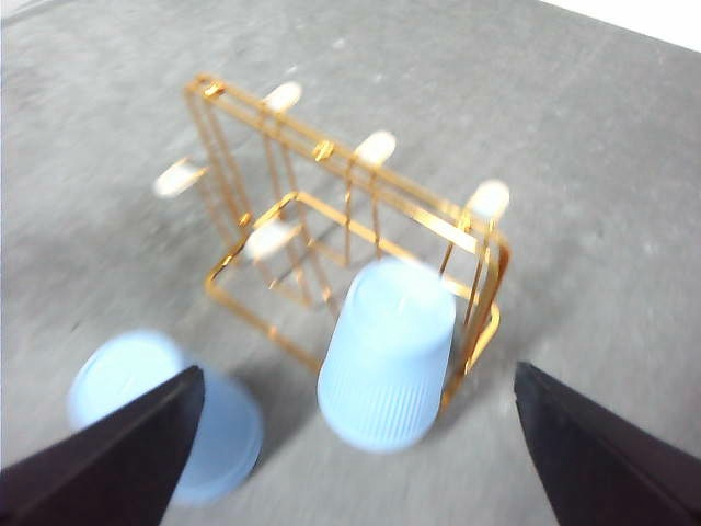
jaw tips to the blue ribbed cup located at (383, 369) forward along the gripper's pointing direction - 11 cm
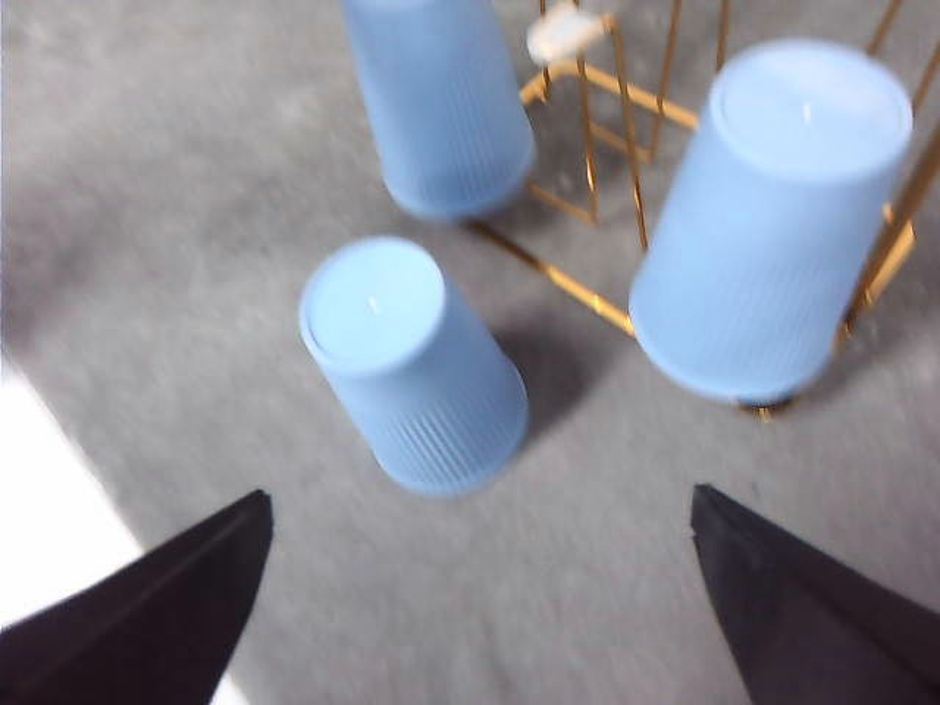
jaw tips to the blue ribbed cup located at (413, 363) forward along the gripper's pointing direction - 11 cm
